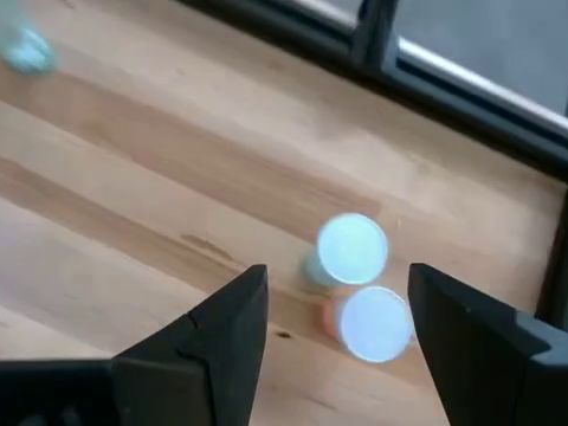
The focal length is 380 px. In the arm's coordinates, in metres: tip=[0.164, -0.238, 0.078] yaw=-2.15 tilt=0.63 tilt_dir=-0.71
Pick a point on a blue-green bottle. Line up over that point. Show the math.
Blue-green bottle: at (350, 250)
Where the gripper would land: (330, 284)
Offset right in the picture ~ 0.008 m
Offset up in the picture ~ 0.012 m
Picture right, in the arm's axes = (cos(yaw), sin(yaw)) = (cos(-2.15), sin(-2.15)) = (-0.547, -0.837)
Picture up, in the arm's axes = (-sin(yaw), cos(yaw)) = (0.837, -0.547)
Move = offset right * picture right + offset up * picture up = 0.008 * (-0.547, -0.837) + 0.012 * (0.837, -0.547) = (0.006, -0.013) m
Target = tip + move = (0.164, -0.238) + (0.006, -0.013) = (0.170, -0.251) m
Distance to move = sqrt(0.006**2 + (-0.013)**2) = 0.014 m
Lined up already (within 0.02 m)? 0.014 < 0.02, so yes
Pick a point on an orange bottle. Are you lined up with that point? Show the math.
Orange bottle: at (372, 322)
Where the gripper would land: (330, 284)
Offset right in the picture ~ 0.015 m
Offset up in the picture ~ -0.013 m
Picture right, in the arm's axes = (cos(yaw), sin(yaw)) = (cos(-2.15), sin(-2.15)) = (-0.547, -0.837)
Picture up, in the arm's axes = (-sin(yaw), cos(yaw)) = (0.837, -0.547)
Move = offset right * picture right + offset up * picture up = 0.015 * (-0.547, -0.837) + (-0.013) * (0.837, -0.547) = (-0.019, -0.005) m
Target = tip + move = (0.164, -0.238) + (-0.019, -0.005) = (0.145, -0.243) m
Distance to move = sqrt((-0.019)**2 + (-0.005)**2) = 0.01965 m
Lined up (within 0.02 m)? 0.01965 < 0.02, so yes
